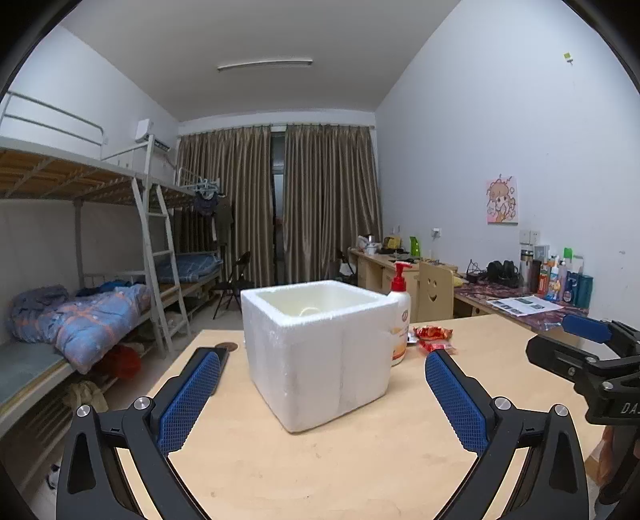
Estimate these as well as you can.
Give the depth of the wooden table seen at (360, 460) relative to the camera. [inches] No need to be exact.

Roughly 9 in.

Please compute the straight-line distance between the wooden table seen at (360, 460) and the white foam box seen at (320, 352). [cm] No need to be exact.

About 14 cm.

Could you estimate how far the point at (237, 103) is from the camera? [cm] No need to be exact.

Depth: 296 cm.

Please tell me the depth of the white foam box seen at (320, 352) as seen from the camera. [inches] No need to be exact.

Looks like 10 in.

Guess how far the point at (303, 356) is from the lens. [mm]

I'd estimate 252 mm.

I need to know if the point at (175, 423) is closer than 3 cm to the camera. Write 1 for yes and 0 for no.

0

